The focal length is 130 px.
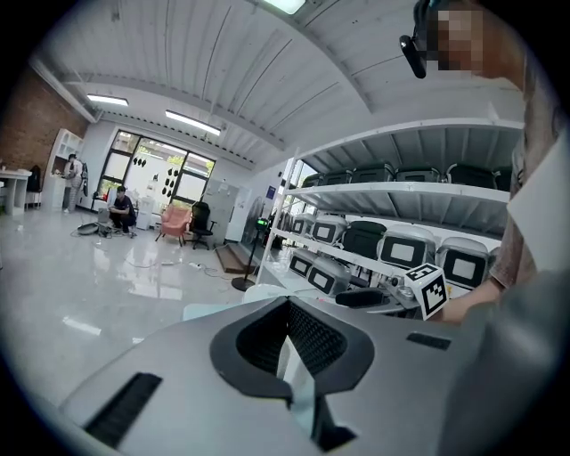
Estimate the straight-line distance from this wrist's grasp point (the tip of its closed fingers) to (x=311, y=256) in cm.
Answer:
119.1

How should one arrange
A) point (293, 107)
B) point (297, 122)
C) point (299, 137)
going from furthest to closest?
point (299, 137), point (297, 122), point (293, 107)

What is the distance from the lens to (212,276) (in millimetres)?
1987

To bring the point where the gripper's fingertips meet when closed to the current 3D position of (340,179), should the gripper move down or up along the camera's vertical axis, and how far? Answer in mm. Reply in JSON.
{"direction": "up", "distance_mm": 452}

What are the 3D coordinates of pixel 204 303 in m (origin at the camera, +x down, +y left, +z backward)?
(0.889, 0.955, -1.341)

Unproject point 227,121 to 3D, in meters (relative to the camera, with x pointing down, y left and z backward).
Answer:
(-2.003, 1.069, -2.011)

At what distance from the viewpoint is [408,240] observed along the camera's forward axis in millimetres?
578

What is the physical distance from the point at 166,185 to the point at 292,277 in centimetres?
439.5

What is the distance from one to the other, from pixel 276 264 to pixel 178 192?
3.919m

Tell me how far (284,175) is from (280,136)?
241.4 cm

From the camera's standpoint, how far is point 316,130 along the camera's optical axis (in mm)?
2011

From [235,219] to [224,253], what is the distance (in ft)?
4.237

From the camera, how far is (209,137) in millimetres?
3026

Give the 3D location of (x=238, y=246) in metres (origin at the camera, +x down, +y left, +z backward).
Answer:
(0.527, 1.390, -3.874)

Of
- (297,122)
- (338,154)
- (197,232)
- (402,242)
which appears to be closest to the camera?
(402,242)

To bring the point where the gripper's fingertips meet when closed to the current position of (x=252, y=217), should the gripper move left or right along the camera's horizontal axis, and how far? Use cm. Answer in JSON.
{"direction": "left", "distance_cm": 52.1}

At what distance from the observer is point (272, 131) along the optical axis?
94.98 inches

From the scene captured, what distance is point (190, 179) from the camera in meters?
3.476

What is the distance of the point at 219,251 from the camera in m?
3.097

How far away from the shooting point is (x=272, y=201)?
15.848ft

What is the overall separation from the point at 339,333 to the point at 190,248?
3581 mm

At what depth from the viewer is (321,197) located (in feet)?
3.894

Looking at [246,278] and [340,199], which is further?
[246,278]

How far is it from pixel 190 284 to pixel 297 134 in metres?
3.132

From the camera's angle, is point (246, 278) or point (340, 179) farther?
point (246, 278)

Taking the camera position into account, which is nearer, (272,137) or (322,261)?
(322,261)

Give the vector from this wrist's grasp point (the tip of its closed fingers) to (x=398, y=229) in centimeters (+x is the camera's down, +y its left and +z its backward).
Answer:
(-4.9, -65.2, -53.7)
